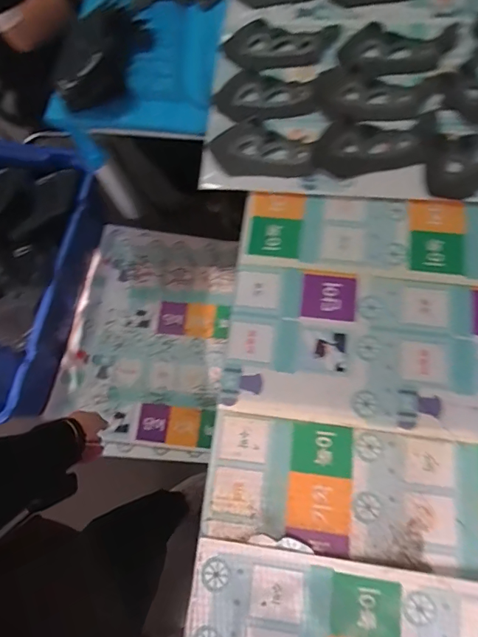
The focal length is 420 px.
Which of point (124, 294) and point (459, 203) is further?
point (124, 294)

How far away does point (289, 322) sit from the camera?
2.181ft

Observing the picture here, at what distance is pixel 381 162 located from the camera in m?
0.730

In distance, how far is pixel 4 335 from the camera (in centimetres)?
98.7

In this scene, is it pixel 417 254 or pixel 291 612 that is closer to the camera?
pixel 291 612

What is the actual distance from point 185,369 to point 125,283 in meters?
0.291

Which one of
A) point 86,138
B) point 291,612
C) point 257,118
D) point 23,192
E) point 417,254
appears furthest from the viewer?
point 23,192

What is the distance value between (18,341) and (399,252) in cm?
85.8

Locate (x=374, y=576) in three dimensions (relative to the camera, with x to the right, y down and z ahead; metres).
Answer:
(0.176, 0.334, 0.547)

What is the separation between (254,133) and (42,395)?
2.541ft

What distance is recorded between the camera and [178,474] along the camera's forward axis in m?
1.319

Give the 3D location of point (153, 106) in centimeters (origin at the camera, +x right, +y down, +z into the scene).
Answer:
(-16.6, -41.3, 82.1)

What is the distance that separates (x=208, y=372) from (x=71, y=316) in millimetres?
399

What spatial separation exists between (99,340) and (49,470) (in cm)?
50.1

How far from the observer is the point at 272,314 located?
0.669 metres

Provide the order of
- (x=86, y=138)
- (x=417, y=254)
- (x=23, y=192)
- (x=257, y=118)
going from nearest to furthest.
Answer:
(x=417, y=254), (x=257, y=118), (x=86, y=138), (x=23, y=192)

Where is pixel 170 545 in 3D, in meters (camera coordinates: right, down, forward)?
(-0.192, 0.634, 1.174)

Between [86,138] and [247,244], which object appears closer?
[247,244]

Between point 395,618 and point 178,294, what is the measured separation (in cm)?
80.1

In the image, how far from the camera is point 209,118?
2.594 ft

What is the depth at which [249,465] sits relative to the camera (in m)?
0.604

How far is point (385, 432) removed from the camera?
0.605 m

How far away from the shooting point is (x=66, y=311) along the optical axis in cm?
108.8
